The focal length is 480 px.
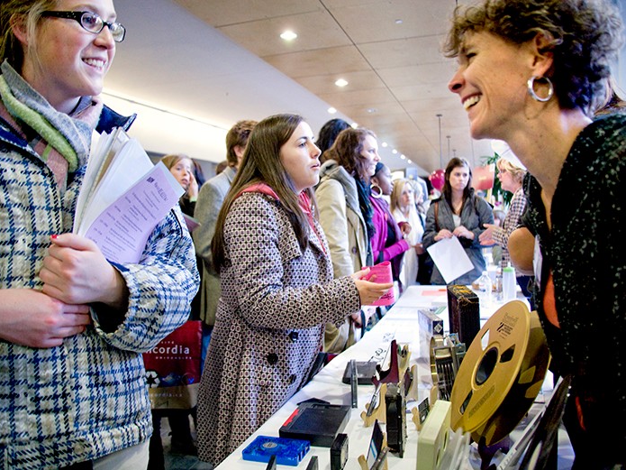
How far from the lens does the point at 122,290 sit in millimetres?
924

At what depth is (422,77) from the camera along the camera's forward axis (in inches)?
252

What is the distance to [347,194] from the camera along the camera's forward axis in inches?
110

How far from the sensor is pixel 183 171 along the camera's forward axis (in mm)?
3706

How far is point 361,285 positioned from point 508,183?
8.11 ft

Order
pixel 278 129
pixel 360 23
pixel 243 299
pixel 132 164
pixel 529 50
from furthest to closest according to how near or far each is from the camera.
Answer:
pixel 360 23 > pixel 278 129 > pixel 243 299 > pixel 132 164 > pixel 529 50

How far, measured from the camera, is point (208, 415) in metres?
1.62

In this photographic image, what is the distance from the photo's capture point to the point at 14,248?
843 millimetres

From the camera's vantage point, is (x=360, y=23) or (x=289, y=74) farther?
(x=289, y=74)

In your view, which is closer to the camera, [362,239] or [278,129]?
[278,129]

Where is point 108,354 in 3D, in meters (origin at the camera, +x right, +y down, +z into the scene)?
(-0.39, 0.23, 0.92)

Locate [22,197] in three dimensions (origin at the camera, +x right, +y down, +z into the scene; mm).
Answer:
(-513, -67, 853)

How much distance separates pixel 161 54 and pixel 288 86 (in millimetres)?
2252

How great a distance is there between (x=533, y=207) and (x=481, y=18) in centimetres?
36

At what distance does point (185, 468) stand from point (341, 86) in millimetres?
5368

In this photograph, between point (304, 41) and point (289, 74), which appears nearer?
point (304, 41)

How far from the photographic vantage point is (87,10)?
3.11ft

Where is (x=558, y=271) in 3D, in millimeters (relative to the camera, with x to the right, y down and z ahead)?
(380, 57, 739)

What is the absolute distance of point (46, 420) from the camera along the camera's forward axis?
832 mm

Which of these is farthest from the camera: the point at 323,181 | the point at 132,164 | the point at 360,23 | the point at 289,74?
the point at 289,74

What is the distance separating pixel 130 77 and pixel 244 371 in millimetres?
5599

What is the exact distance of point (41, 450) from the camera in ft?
2.71

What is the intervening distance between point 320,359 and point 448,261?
2.00 meters
